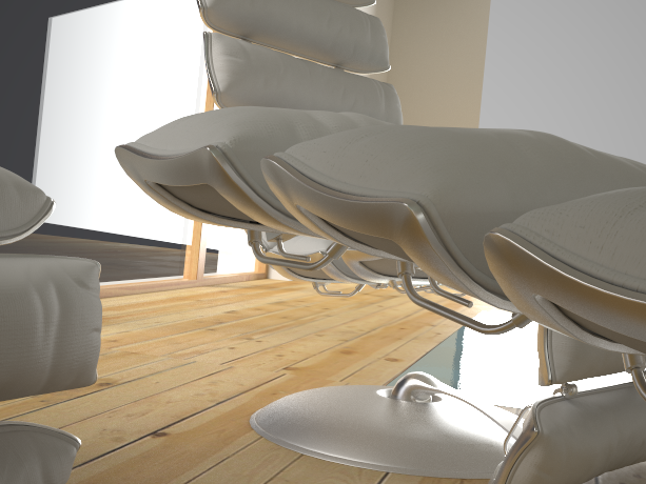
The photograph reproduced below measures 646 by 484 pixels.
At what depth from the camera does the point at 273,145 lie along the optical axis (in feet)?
1.82

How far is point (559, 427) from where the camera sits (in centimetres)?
123

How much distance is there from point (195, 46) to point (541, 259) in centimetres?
381

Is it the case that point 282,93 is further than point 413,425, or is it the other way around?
point 282,93

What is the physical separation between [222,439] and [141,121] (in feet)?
7.58

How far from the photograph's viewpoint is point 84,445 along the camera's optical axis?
1.37 m

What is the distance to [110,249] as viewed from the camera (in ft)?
11.3

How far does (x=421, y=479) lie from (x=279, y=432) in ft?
0.86

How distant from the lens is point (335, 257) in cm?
61

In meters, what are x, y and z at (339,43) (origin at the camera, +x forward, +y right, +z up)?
(1.89, 0.03, 0.41)

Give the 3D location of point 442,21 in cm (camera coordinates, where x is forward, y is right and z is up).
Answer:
(707, 91, 169)

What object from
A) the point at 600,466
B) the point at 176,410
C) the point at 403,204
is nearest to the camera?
the point at 403,204

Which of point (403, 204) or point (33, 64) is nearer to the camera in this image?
point (403, 204)

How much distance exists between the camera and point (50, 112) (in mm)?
2973

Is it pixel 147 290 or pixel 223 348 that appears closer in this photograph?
pixel 223 348

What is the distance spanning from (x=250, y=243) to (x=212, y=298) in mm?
3128

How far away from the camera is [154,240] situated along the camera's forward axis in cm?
382

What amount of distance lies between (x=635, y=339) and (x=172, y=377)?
5.58 ft

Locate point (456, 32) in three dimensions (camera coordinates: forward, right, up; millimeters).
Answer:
(7042, 1019, 1600)

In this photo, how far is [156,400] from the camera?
5.68 ft

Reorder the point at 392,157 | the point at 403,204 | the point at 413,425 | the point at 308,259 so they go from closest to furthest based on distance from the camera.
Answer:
1. the point at 403,204
2. the point at 392,157
3. the point at 308,259
4. the point at 413,425

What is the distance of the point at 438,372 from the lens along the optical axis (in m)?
2.37

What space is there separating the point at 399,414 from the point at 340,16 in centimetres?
83
